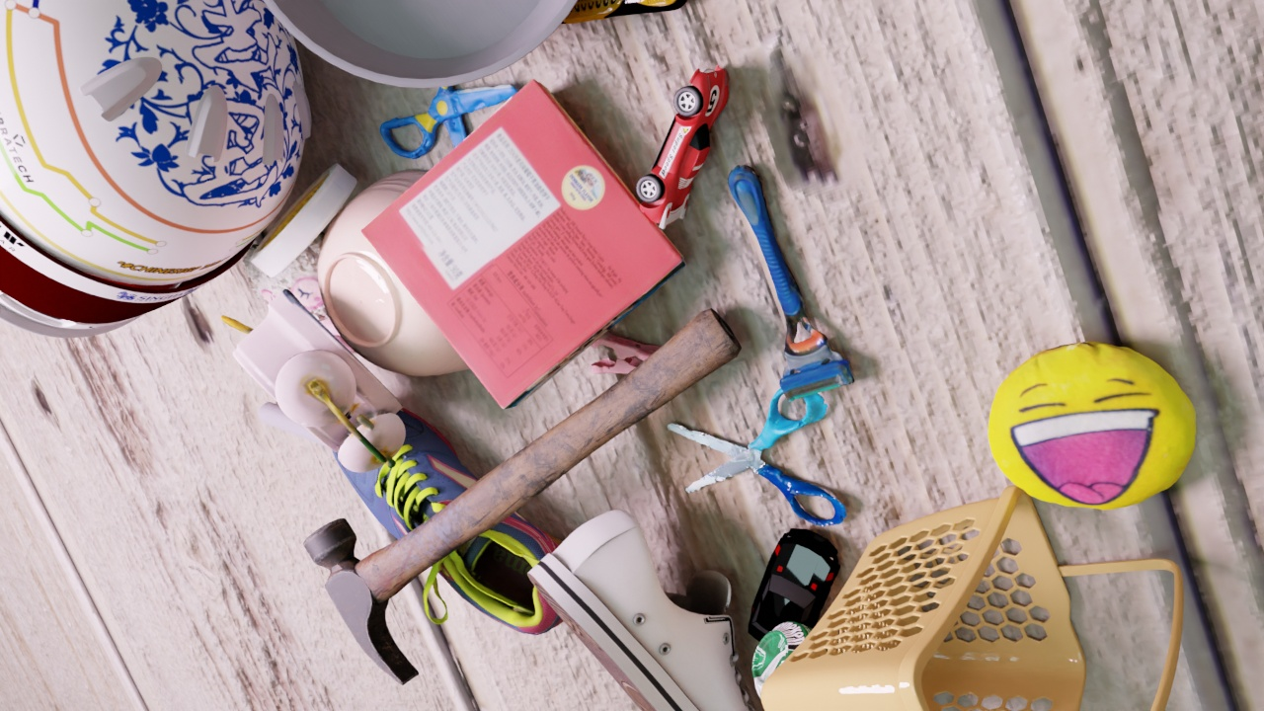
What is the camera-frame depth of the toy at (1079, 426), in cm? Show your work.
Edges: (987, 429), (1196, 427)
Physical span parallel to the image plane ~ 10.6 cm
Apparent span = sqrt((1196 - 987)**2 + (429 - 427)**2) = 209 px
Focal length ~ 910 px
Depth = focal length * physical span / apparent span = 910 * 10.6 / 209 = 46.2 cm
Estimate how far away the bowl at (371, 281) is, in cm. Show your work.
Edges: (380, 179), (424, 377)
Physical span parallel to the image plane ~ 14.3 cm
Apparent span = sqrt((424 - 380)**2 + (377 - 179)**2) = 203 px
Depth = focal length * physical span / apparent span = 910 * 14.3 / 203 = 64.1 cm
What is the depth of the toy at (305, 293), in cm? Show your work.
Edges: (317, 238), (353, 352)
Physical span parallel to the image plane ~ 9.5 cm
Apparent span = sqrt((353 - 317)**2 + (352 - 238)**2) = 120 px
Depth = focal length * physical span / apparent span = 910 * 9.5 / 120 = 72.0 cm
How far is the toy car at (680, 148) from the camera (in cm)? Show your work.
Edges: (718, 66), (654, 222)
Physical span parallel to the image plane ~ 9.7 cm
Apparent span = sqrt((718 - 654)**2 + (222 - 66)**2) = 169 px
Depth = focal length * physical span / apparent span = 910 * 9.7 / 169 = 52.2 cm
